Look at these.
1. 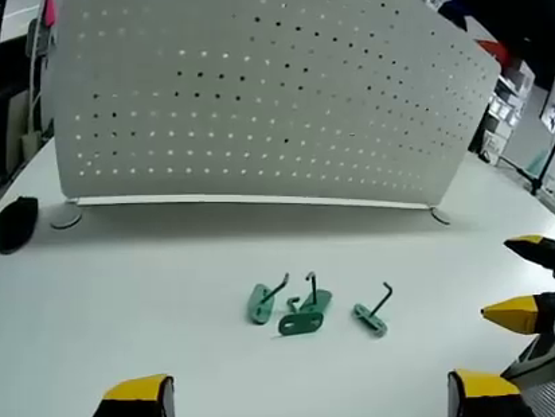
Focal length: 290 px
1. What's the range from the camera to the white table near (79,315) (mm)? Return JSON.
{"answer_mm": 210}
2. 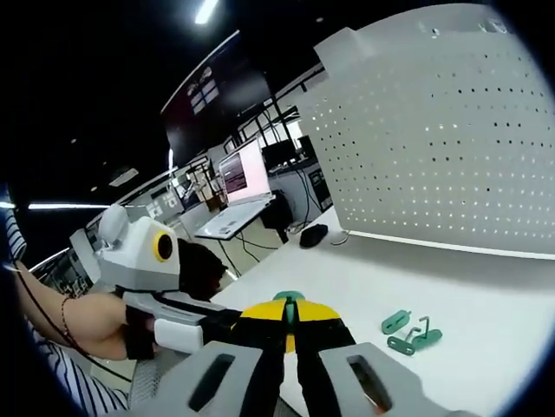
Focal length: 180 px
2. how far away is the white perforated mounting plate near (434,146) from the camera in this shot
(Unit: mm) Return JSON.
{"answer_mm": 212}
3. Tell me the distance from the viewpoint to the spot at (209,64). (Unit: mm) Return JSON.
{"answer_mm": 483}
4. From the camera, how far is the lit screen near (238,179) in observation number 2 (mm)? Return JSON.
{"answer_mm": 791}
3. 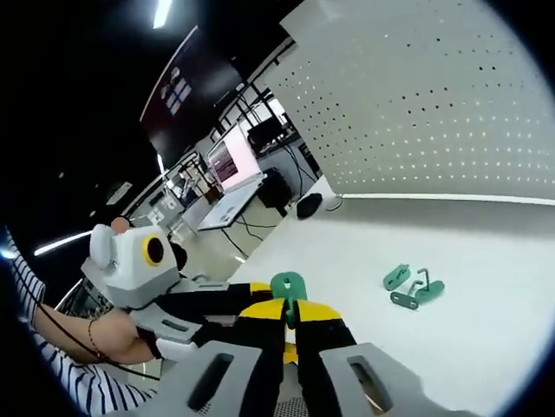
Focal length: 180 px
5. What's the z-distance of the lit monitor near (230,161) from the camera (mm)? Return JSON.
{"answer_mm": 758}
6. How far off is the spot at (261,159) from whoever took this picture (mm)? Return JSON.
{"answer_mm": 2759}
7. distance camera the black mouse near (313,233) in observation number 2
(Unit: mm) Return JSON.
{"answer_mm": 536}
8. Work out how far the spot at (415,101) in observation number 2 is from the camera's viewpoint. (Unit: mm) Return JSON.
{"answer_mm": 195}
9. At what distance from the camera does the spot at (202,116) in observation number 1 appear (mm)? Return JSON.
{"answer_mm": 339}
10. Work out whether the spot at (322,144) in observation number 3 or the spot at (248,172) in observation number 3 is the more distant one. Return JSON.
{"answer": "spot at (248,172) in observation number 3"}
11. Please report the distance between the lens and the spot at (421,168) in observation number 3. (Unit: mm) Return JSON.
{"answer_mm": 273}
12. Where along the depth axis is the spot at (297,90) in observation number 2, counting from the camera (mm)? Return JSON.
{"answer_mm": 3613}
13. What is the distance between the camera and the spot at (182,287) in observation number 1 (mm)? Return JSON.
{"answer_mm": 271}
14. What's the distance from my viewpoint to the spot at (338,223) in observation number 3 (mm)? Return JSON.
{"answer_mm": 420}
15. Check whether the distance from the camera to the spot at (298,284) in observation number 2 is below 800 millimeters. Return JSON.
{"answer": true}
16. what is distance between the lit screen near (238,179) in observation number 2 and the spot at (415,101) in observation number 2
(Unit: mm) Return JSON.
{"answer_mm": 729}
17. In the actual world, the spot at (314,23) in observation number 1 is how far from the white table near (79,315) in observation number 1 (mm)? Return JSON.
{"answer_mm": 411}
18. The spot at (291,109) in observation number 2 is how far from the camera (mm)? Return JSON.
{"answer_mm": 4220}
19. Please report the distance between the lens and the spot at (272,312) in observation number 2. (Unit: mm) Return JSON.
{"answer_mm": 84}
